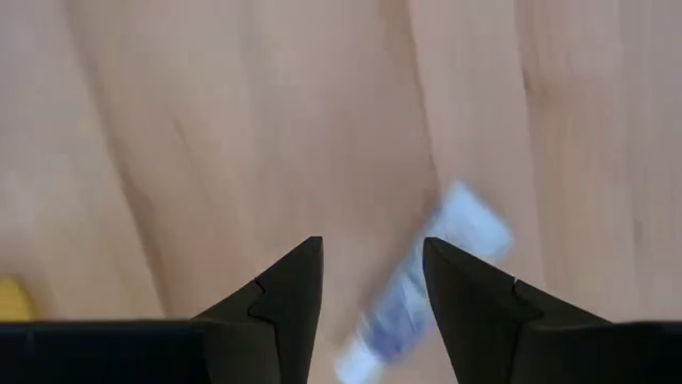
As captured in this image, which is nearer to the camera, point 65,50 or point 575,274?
point 65,50

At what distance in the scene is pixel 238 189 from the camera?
5.97 inches

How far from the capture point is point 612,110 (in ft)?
0.512

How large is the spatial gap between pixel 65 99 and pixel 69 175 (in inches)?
1.25

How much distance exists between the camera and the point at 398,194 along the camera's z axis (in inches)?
6.13

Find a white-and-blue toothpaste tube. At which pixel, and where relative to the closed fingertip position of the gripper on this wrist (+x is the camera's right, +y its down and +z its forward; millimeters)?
(408, 299), offset (18, 25, 37)

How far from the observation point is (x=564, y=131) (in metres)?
0.156

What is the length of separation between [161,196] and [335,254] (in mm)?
81

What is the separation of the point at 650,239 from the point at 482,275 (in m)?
0.148

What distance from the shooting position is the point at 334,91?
5.85 inches

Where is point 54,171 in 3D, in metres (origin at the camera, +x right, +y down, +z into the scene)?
(-0.124, -0.010, 0.147)

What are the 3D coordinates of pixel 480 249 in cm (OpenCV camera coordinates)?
(6.0, 2.3, 15.1)

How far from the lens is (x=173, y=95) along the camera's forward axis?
5.72 inches

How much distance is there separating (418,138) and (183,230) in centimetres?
11.2

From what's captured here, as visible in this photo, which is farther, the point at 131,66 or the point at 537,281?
the point at 537,281

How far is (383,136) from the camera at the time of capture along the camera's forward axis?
0.500ft

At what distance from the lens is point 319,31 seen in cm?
14.5
